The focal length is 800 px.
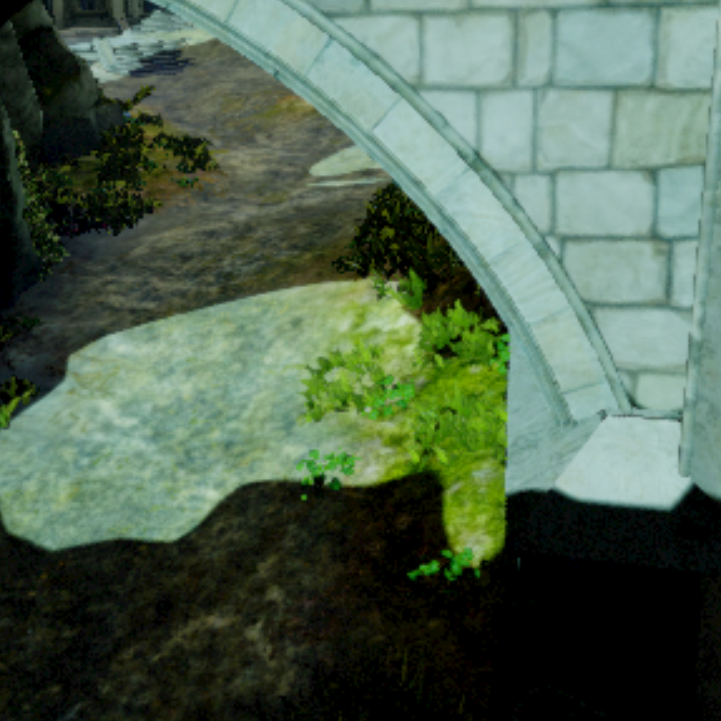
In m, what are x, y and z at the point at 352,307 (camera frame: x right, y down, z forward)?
(-0.10, -0.74, 10.36)

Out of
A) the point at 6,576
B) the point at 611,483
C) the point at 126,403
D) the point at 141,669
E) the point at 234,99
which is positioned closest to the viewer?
the point at 611,483

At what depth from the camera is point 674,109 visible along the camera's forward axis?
418 centimetres

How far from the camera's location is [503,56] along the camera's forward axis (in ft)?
13.7

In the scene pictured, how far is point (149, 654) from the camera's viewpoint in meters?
6.68

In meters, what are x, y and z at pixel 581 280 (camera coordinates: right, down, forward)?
(1.29, -0.50, 4.74)

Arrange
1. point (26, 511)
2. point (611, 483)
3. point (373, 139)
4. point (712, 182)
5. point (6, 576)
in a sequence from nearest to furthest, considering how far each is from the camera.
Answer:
point (712, 182) < point (373, 139) < point (611, 483) < point (6, 576) < point (26, 511)

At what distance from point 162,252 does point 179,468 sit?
20.5 feet

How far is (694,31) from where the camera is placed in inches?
156

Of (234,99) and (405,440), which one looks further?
(234,99)

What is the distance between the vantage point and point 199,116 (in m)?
25.5

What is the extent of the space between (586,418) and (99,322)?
798cm

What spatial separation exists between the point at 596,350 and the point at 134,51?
32037mm

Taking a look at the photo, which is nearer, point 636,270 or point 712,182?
point 712,182

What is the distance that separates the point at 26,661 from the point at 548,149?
5478 mm

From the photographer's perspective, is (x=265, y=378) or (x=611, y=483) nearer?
(x=611, y=483)

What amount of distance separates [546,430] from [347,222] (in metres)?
9.14

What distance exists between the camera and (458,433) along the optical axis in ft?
25.3

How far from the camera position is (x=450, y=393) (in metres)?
8.36

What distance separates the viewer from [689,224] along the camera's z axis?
447 cm

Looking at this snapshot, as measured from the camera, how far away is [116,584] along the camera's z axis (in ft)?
24.0

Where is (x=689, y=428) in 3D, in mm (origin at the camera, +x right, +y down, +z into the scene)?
(1796, 322, 4648)

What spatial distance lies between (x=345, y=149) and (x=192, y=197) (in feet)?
15.4
